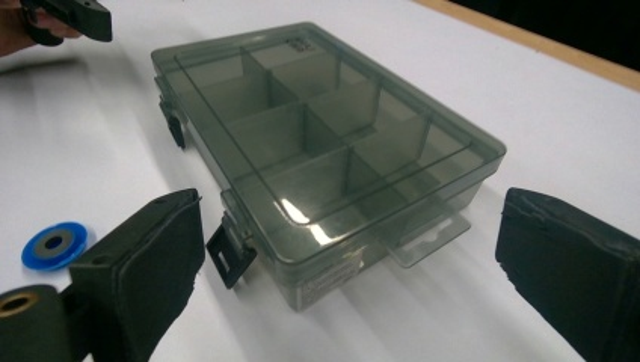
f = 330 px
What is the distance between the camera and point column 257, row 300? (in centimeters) Roughly 15.9 centimeters
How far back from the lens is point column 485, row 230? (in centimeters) Roughly 19.2 centimeters
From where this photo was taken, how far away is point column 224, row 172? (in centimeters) Roughly 15.3 centimeters
